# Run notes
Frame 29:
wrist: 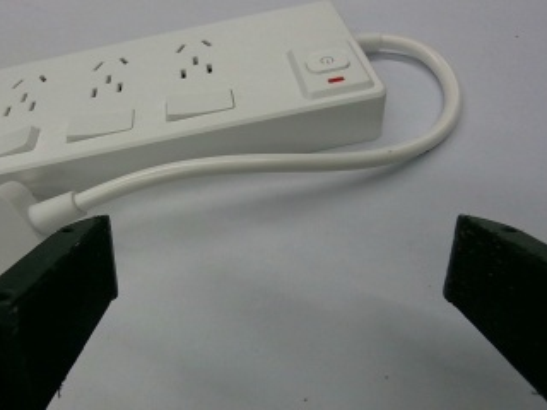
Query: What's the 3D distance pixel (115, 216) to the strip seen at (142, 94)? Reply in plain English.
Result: Between pixel (115, 216) and the strip seen at (142, 94), the distance is 2.3in.
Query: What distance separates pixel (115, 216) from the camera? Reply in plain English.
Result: The distance from the camera to pixel (115, 216) is 6.3in.
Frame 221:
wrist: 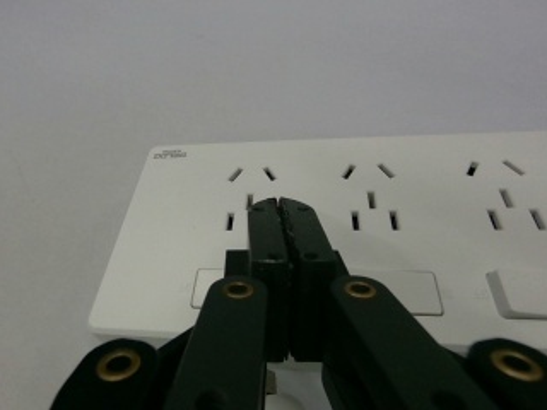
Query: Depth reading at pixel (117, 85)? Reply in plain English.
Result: The z-distance from the camera to pixel (117, 85) is 9.5in.
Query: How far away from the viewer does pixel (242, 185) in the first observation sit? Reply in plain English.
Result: Pixel (242, 185) in the first observation lies at roughly 6.4in from the camera.
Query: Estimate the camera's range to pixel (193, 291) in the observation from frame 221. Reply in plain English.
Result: The range from the camera to pixel (193, 291) in the observation from frame 221 is 4.6in.
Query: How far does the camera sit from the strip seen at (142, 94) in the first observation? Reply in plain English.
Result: From where the picture was taken, the strip seen at (142, 94) in the first observation is about 6.6in away.
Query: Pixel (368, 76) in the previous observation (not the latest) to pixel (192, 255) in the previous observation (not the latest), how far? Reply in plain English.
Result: In the real scene, pixel (368, 76) in the previous observation (not the latest) and pixel (192, 255) in the previous observation (not the latest) are separated by 4.1in, point to point.
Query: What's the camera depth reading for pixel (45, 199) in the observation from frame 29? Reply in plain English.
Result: The image puts pixel (45, 199) in the observation from frame 29 at a depth of 6.3in.
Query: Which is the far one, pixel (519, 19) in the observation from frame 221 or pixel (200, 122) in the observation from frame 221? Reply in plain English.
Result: Of pixel (519, 19) in the observation from frame 221 and pixel (200, 122) in the observation from frame 221, the one with the larger depth is pixel (519, 19) in the observation from frame 221.
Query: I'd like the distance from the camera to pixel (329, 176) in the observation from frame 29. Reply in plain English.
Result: Seen from the camera, pixel (329, 176) in the observation from frame 29 lies at a depth of 6.4in.
